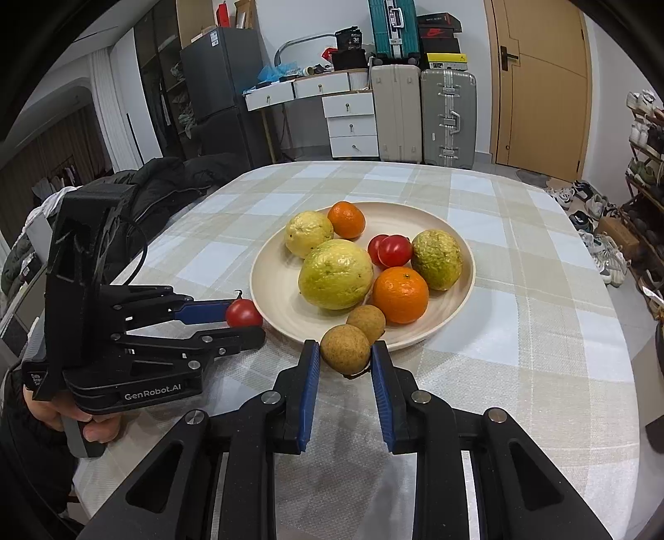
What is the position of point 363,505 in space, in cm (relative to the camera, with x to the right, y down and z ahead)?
(1.1, 12.1, 10.3)

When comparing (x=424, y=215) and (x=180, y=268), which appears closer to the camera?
(x=424, y=215)

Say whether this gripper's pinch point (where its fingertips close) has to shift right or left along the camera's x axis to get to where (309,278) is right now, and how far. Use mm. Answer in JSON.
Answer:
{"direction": "left", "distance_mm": 25}

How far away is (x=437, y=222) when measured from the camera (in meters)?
0.243

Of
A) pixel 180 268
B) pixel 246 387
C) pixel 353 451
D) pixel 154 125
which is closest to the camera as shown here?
pixel 353 451

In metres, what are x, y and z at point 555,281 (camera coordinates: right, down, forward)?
(0.219, -0.007, 0.197)

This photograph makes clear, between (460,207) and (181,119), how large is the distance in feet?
9.044

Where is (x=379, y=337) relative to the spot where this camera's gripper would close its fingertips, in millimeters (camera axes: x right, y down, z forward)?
(23, -4, 39)

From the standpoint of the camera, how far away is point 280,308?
0.209 metres

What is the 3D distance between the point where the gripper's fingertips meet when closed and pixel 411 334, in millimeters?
68

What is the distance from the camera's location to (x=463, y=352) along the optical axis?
0.540 feet

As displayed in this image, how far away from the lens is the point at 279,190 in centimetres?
42.2

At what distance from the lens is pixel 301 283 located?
0.184m

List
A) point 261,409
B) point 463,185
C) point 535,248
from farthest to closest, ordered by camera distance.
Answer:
point 463,185, point 535,248, point 261,409

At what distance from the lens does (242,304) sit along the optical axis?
7.31 inches

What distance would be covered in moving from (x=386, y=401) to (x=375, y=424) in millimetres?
75

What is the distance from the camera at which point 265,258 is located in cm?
23.9

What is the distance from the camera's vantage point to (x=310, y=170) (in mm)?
482

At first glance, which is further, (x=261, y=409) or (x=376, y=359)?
(x=376, y=359)

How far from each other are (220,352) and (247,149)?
208.7cm

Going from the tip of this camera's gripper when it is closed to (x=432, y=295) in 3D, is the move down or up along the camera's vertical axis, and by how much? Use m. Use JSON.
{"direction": "up", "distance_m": 0.030}

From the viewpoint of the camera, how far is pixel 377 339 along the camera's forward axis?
16.9 centimetres

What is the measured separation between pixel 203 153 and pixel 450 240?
2.542 m

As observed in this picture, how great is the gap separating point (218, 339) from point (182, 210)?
2.494 ft

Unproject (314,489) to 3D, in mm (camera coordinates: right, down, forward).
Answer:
(-17, 116, 113)

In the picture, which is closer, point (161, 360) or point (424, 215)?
point (161, 360)

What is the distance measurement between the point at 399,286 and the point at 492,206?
255 millimetres
